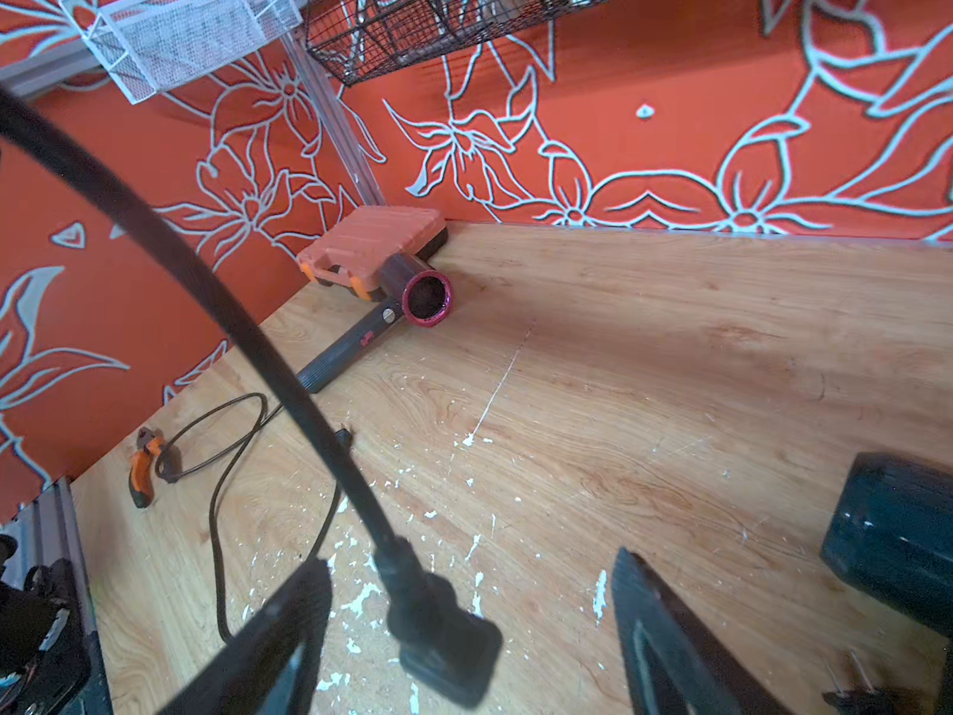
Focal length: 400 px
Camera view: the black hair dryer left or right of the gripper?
For the black hair dryer, it's right.
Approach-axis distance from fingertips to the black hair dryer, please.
It's 70 millimeters.
